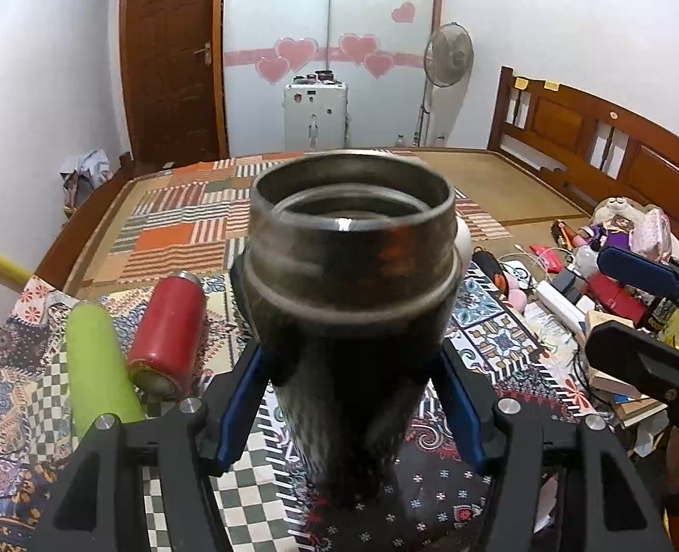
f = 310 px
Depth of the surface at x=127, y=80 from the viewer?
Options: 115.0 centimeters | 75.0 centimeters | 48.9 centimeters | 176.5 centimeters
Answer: 176.5 centimeters
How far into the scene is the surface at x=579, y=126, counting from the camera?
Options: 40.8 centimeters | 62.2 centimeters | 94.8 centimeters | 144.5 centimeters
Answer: 94.8 centimeters
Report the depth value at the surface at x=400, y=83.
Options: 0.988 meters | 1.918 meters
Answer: 1.918 meters
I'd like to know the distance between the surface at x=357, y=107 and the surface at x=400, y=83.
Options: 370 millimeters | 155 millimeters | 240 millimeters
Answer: 370 millimeters
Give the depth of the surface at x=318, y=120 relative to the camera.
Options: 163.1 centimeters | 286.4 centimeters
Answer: 163.1 centimeters
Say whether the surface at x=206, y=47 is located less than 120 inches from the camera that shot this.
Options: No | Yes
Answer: Yes
